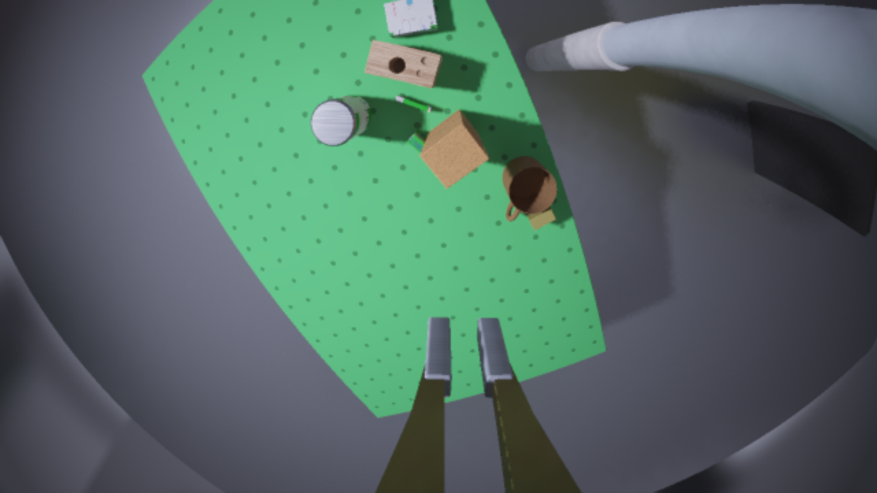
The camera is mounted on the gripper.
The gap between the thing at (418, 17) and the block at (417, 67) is 1.5 cm.
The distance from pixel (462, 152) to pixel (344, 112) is 19.8 cm.
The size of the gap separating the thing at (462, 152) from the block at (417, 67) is 5.7 cm.
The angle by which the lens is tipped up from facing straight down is 28 deg.
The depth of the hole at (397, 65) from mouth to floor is 4.2 cm.
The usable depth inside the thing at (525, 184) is 7.7 cm.
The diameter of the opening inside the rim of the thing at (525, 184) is 8.0 cm.
